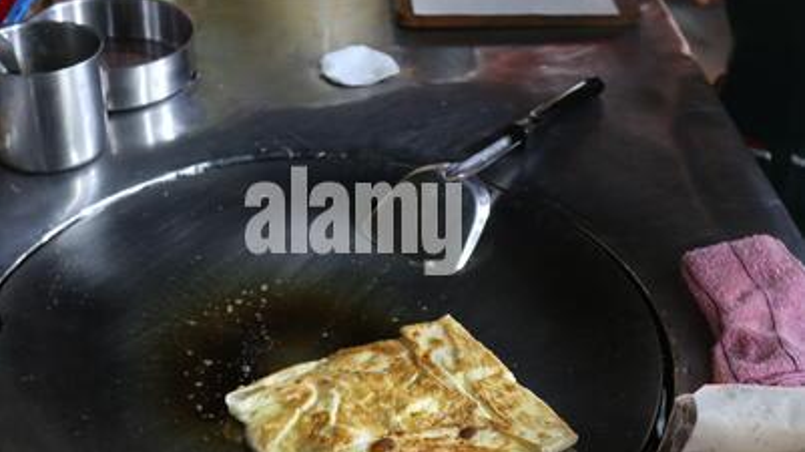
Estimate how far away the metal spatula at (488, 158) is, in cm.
121.4
